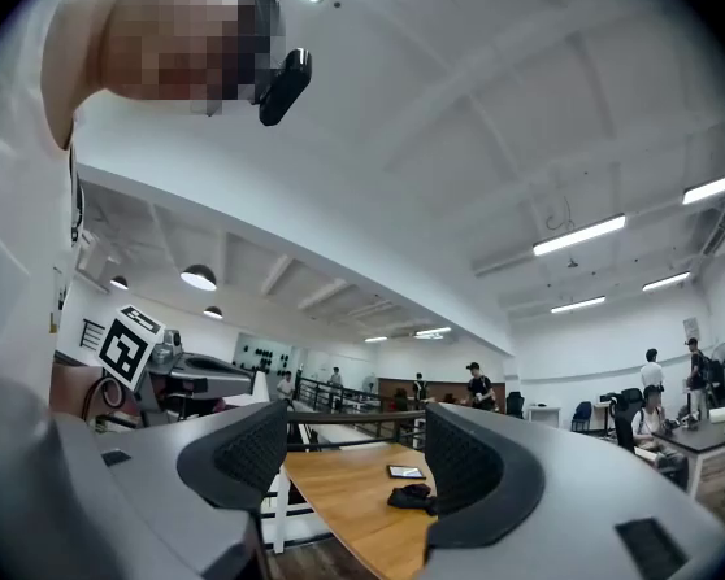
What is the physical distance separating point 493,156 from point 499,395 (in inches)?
232.31

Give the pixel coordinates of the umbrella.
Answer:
[408,497]

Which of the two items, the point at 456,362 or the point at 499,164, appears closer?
the point at 499,164

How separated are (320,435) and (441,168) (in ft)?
19.920

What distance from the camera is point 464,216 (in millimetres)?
2794

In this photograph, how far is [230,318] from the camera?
17.873ft

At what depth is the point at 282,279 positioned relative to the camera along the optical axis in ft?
17.391

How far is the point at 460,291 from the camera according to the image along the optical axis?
117.91 inches

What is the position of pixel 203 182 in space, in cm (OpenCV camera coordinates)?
(-110.3, -78.0, 107.0)

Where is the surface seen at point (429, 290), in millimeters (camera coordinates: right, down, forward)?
(828, -6, 2365)

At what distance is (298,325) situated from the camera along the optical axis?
671.9 cm

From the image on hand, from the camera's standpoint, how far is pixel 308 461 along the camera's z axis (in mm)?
828

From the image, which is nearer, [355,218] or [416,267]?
[355,218]

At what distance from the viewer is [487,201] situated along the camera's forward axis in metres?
2.478

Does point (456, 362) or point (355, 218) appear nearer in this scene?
point (355, 218)

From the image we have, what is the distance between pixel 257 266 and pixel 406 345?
5528 mm

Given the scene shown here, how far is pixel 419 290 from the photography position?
7.274 feet

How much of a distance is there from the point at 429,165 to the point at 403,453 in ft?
10.035
